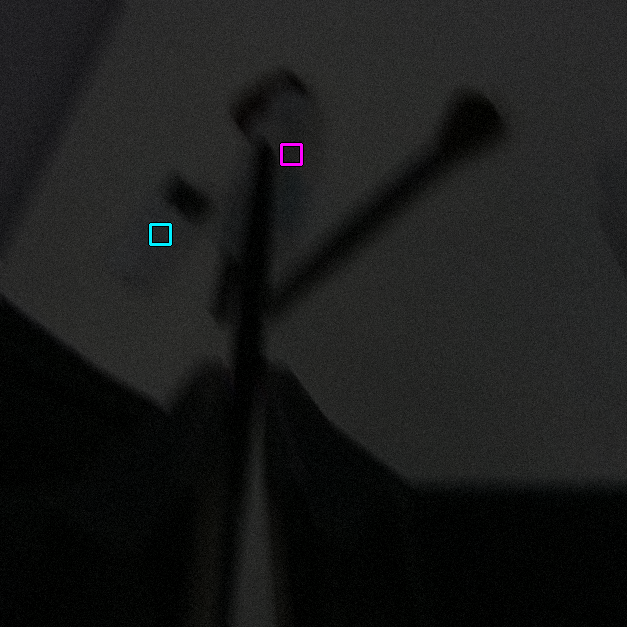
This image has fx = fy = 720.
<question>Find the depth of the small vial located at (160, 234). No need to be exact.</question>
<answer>~0.53m.</answer>
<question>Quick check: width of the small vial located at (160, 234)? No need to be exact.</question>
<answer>~0.04m.</answer>
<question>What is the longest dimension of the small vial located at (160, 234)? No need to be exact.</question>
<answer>~0.09m.</answer>
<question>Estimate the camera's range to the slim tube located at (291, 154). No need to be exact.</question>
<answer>~0.48m.</answer>
